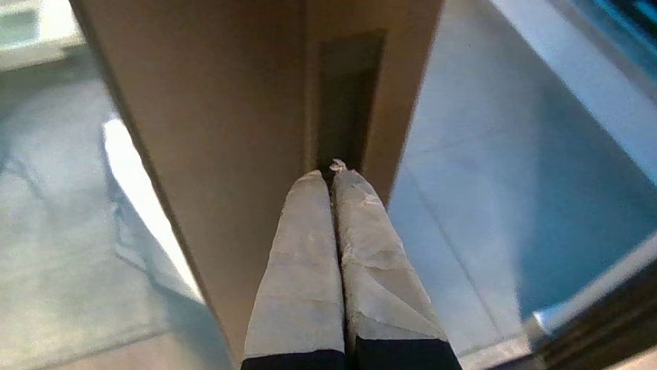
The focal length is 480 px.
Say which is more distant from the camera: the dark recessed handle at (351, 91) or the spot at (52, 78). Answer in a sentence. From the camera's viewpoint, the farther of the dark recessed handle at (351, 91) and the spot at (52, 78) is the spot at (52, 78).
Where along the depth axis is the spot at (459, 7), counting from the camera (m)? Answer in a sentence. The spot at (459, 7) appears at a camera distance of 1.94 m.
Of the two, the spot at (572, 368) and the spot at (58, 36), which is closest to the camera? Answer in a sentence. Comparing how far the spot at (572, 368) and the spot at (58, 36) are from the camera, the nearer is the spot at (572, 368).
